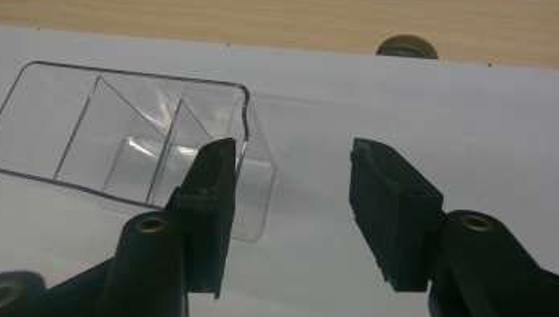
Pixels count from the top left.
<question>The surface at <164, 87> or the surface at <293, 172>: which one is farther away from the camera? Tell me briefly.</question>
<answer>That's the surface at <293, 172>.</answer>
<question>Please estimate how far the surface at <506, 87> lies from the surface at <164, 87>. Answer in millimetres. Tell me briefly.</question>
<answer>approx 228 mm</answer>
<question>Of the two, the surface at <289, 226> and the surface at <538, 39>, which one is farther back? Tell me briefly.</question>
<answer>the surface at <538, 39></answer>
